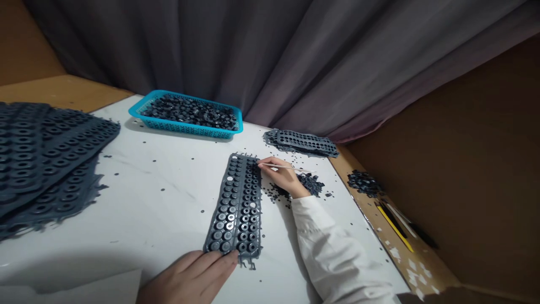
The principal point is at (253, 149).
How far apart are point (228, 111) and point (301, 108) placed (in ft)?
0.921

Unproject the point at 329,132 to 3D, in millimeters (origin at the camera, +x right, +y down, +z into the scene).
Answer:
(359, -105, 622)

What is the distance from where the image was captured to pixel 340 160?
57.5cm

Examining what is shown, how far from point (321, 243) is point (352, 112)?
0.578 metres

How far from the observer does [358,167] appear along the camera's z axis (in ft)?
1.888

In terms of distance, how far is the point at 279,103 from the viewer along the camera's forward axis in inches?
18.59

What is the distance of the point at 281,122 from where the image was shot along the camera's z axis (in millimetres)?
570

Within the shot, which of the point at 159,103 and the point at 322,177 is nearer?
the point at 159,103

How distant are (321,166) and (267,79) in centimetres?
43.6

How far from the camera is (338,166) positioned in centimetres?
53.2

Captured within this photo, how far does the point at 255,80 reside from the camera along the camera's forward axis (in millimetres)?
399

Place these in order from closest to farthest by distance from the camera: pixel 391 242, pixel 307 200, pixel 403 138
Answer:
pixel 307 200 → pixel 391 242 → pixel 403 138

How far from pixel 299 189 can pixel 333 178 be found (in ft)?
0.861

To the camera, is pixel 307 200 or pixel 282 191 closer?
pixel 307 200

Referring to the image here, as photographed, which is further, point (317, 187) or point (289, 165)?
point (317, 187)

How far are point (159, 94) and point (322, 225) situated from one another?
24.03 inches

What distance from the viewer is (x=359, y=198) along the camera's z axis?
0.430 meters

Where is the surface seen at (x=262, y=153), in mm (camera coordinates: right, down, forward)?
(29, 17, 441)

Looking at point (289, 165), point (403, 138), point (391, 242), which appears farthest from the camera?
point (403, 138)

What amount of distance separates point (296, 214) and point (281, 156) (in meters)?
0.238

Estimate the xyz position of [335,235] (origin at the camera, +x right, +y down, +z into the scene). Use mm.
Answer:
(141, 199, 229)

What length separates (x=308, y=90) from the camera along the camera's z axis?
43.5 centimetres

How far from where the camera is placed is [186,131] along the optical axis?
380 mm
